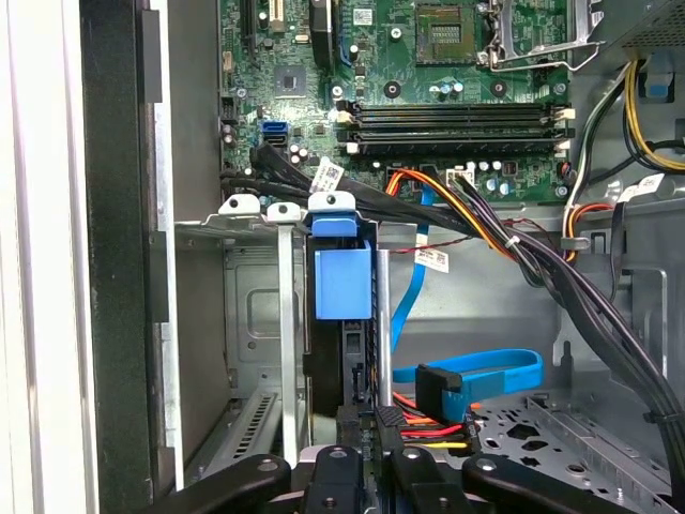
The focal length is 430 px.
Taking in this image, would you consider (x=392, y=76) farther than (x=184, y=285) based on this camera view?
Yes

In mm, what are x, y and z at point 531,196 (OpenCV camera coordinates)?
(136, -48, 302)

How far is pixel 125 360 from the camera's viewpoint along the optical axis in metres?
0.142

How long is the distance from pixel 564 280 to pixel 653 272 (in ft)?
0.160

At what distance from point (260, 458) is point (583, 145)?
300 mm

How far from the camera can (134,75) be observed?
0.140 m

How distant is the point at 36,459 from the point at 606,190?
47.4 centimetres

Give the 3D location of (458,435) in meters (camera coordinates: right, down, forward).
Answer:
(0.047, 0.069, 0.169)

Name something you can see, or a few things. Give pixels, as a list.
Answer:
- blue data cable [471,377]

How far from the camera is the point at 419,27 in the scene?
0.296 meters

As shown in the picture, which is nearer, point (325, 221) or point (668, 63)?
point (325, 221)

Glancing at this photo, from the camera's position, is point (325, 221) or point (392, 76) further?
point (392, 76)

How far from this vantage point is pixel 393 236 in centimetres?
30.1

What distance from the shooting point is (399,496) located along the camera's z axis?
0.100m

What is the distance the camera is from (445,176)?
0.279m

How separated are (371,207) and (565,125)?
15.5cm

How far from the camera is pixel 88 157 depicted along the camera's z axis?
0.460 feet

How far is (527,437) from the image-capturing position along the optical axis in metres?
0.265
